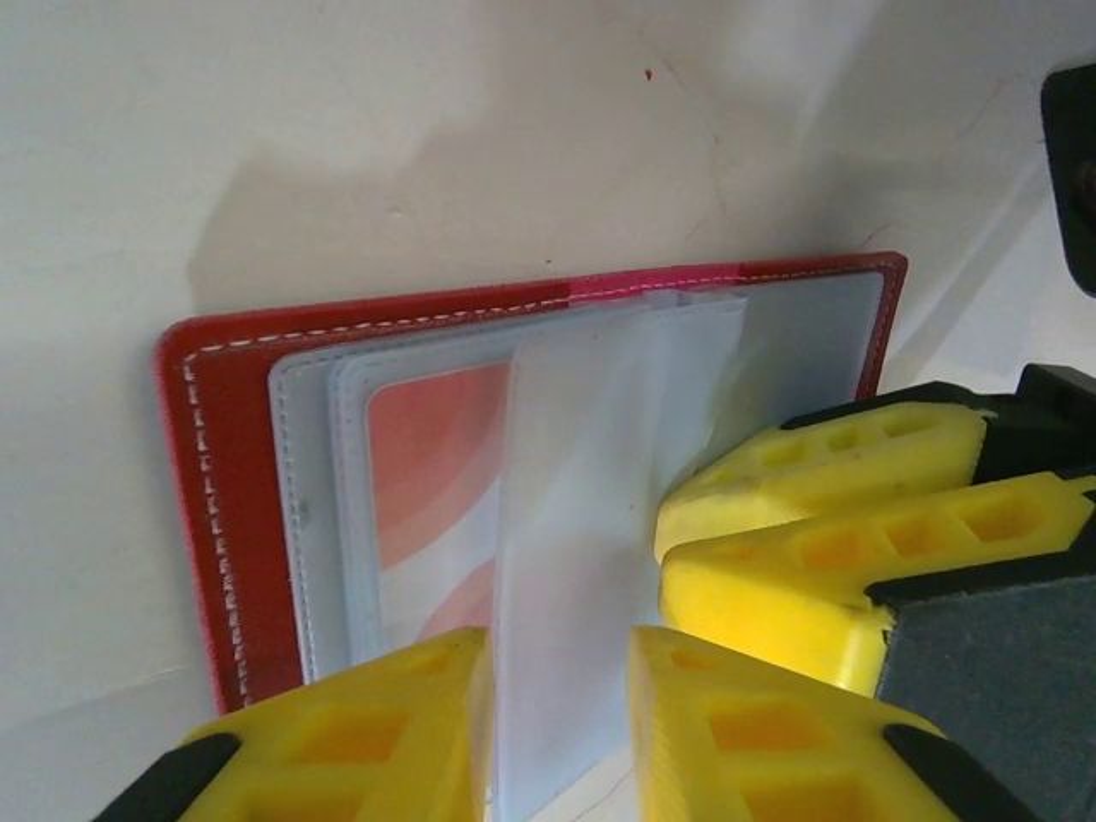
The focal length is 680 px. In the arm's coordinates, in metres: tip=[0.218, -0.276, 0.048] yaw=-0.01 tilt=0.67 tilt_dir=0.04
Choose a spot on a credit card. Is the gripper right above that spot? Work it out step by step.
Credit card: at (420, 488)
Spot straight below the gripper: (473, 581)
Offset right in the picture ≈ -0.007 m
Offset up in the picture ≈ 0.020 m
Picture right, in the arm's axes = (cos(yaw), sin(yaw)) = (cos(-0.01), sin(-0.01)) = (1.000, -0.010)
Picture up, in the arm's axes = (-sin(yaw), cos(yaw)) = (0.010, 1.000)
Move = offset right × picture right + offset up × picture up = -0.007 × (1.000, -0.010) + 0.020 × (0.010, 1.000) = (-0.007, 0.020) m
New position = tip + move = (0.218, -0.276) + (-0.007, 0.020) = (0.211, -0.256) m
Length of the move = √((-0.007)² + 0.020²) = 0.021 m
Lined up (within 0.02 m)? 0.021 ≥ 0.02, so no
